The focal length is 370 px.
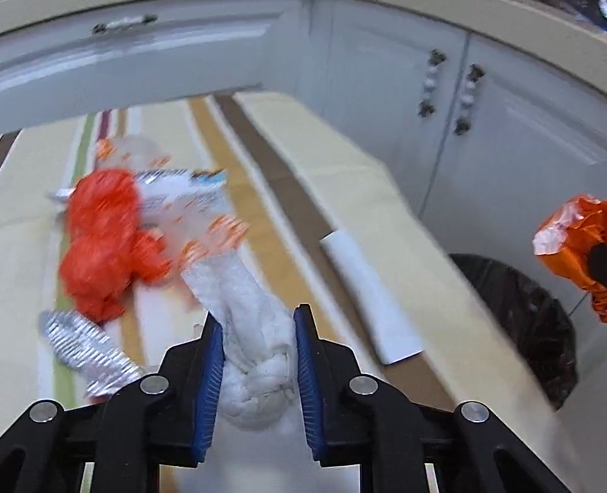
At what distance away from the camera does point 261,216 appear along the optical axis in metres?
0.257

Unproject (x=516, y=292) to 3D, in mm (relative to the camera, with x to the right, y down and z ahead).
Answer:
(324, 73, 487)

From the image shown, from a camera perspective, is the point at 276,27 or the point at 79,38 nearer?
the point at 79,38

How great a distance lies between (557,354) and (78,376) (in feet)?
1.730

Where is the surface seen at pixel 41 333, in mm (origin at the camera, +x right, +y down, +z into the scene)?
(-146, 52, 165)

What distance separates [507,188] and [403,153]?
0.226 metres

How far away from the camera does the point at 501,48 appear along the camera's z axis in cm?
41.2

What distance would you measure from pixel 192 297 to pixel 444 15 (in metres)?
0.524

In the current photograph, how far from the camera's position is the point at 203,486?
126 millimetres

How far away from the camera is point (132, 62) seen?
564 mm

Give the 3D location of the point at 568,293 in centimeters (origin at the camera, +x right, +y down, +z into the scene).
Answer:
(40.9, 7.7, 45.2)

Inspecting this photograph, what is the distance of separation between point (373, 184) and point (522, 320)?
36.5 cm

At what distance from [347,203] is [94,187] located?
0.178 metres

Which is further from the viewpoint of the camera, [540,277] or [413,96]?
[413,96]

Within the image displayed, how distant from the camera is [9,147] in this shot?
313mm

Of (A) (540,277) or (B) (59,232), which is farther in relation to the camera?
(A) (540,277)

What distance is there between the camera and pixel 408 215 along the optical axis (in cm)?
27.4

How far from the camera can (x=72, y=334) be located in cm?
15.2

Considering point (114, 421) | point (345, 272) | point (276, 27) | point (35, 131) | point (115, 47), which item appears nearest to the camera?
point (114, 421)

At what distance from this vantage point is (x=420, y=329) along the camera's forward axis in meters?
0.198

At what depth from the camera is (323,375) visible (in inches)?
3.45

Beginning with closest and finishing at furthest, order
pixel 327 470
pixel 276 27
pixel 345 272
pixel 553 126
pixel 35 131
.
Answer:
pixel 327 470, pixel 345 272, pixel 35 131, pixel 553 126, pixel 276 27

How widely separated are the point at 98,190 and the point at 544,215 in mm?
550
